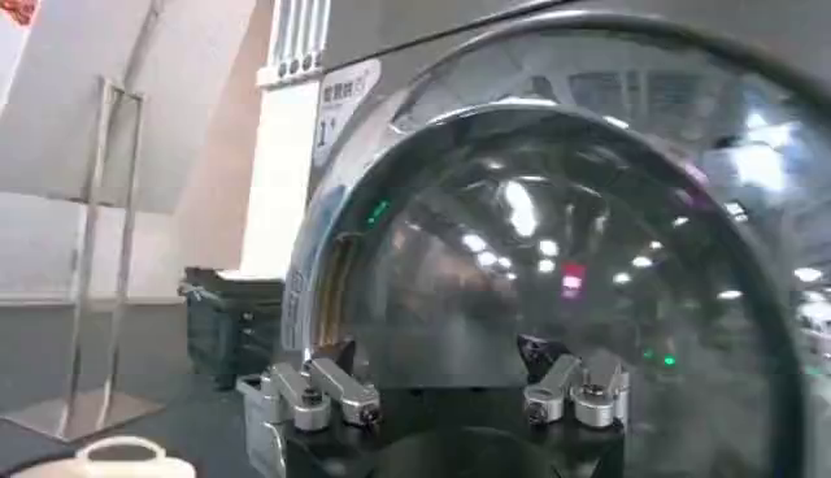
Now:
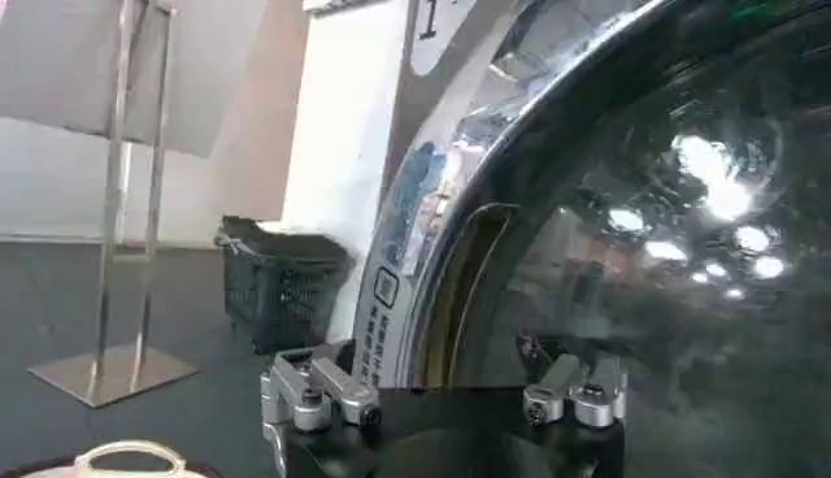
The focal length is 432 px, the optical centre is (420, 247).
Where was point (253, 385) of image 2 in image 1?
[217, 416]
